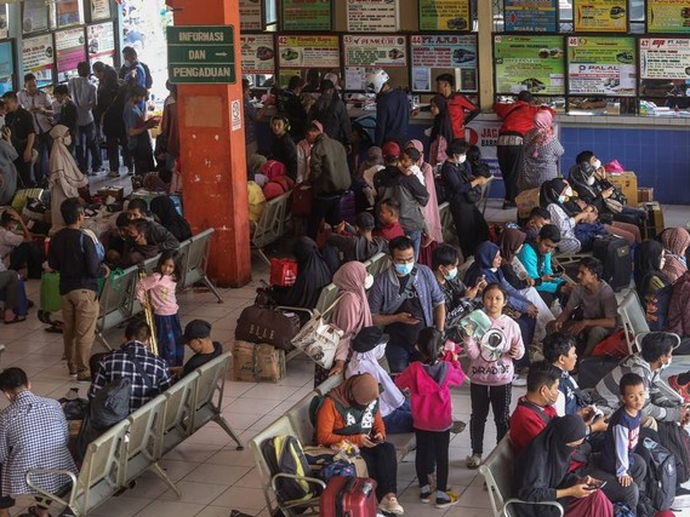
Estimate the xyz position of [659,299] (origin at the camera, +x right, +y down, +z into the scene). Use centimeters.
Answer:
(265, 35, 1236)

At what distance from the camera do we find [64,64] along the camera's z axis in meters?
23.8

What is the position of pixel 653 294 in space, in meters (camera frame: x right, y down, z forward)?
(2.64, 0.31, 12.54)

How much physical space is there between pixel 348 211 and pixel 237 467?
6205 millimetres

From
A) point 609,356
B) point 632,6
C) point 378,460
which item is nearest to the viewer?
point 378,460

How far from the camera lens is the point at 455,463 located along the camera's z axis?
36.7 feet

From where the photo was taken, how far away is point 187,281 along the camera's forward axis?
595 inches

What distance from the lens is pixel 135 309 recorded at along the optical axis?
1429 cm

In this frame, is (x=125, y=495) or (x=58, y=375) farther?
(x=58, y=375)

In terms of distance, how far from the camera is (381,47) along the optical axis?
20.6m

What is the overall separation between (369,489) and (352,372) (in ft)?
5.45

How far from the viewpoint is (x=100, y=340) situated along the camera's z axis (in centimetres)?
1395

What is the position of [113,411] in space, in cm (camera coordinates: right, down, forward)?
(-157, 104, 993)

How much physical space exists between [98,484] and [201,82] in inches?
259

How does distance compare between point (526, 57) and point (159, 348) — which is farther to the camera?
point (526, 57)

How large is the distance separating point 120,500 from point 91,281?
2902 millimetres

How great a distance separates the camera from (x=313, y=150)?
16.8m

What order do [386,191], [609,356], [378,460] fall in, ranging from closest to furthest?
1. [378,460]
2. [609,356]
3. [386,191]

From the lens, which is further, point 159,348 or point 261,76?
point 261,76

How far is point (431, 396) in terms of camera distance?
1017 cm

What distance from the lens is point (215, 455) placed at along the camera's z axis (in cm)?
1148

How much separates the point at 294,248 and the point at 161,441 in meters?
3.27

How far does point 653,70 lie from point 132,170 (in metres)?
7.98
